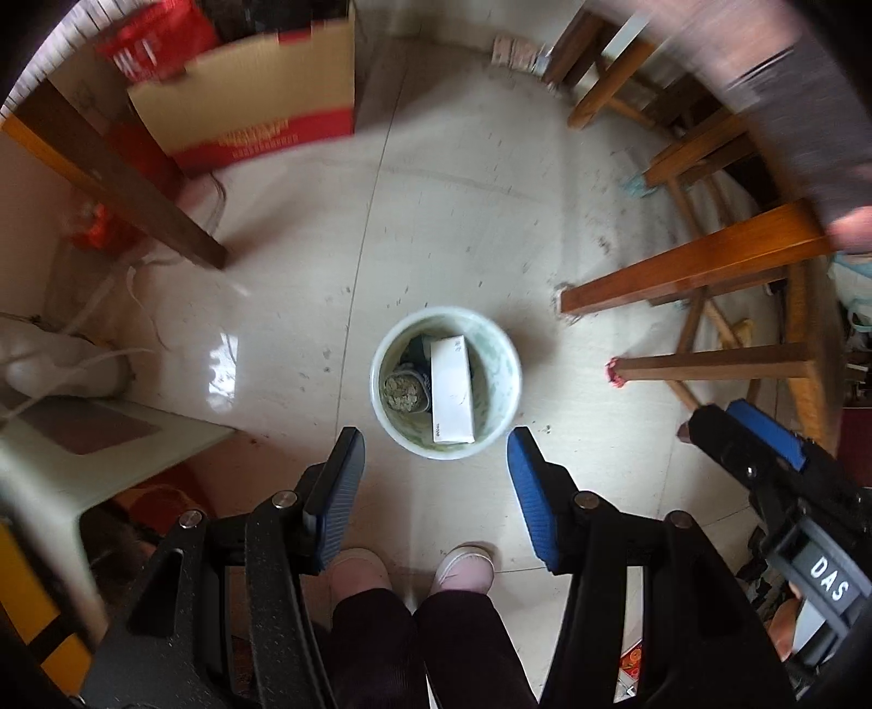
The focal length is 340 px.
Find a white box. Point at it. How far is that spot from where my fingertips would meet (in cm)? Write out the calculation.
Where the fingertips would meet: at (435, 439), depth: about 13.1 cm
White box: at (449, 358), depth: about 45.4 cm
Ahead = object depth - fingertip depth = 45.4 - 13.1 = 32.3 cm
Right of the fingertips: about 1.8 cm
Down from the fingertips: about -2.7 cm
Distance = sqrt(ahead^2 + right^2 + down^2) = sqrt(32.3^2 + 1.8^2 + (-2.7)^2) = 32.5 cm
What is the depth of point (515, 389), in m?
0.402
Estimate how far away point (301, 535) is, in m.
0.068
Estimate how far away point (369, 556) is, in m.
0.503
